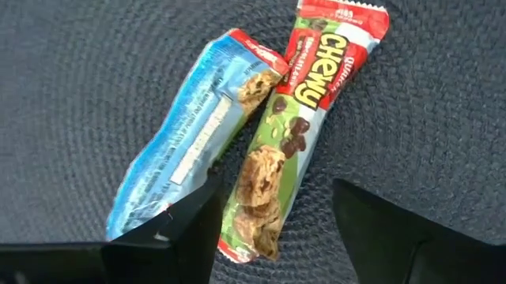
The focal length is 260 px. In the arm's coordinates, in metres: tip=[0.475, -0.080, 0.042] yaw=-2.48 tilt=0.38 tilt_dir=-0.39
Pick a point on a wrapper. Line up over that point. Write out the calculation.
Wrapper: at (340, 30)
Going straight down, the gripper lands at: (279, 189)
Error right in the image ≈ 0.025 m
Error up in the image ≈ 0.068 m
Image right, in the arm's axes = (cos(yaw), sin(yaw)) = (cos(-2.48), sin(-2.48)) = (-0.789, -0.614)
Image up, in the arm's axes = (-sin(yaw), cos(yaw)) = (0.614, -0.789)
Move = error right × image right + error up × image up = 0.025 × (-0.789, -0.614) + 0.068 × (0.614, -0.789) = (0.022, -0.069) m
Target = tip + move = (0.475, -0.080) + (0.022, -0.069) = (0.497, -0.149) m
Distance to move = √(0.022² + (-0.069)²) = 0.072 m
Lined up already (within 0.02 m)? 0.072 ≥ 0.02, so no
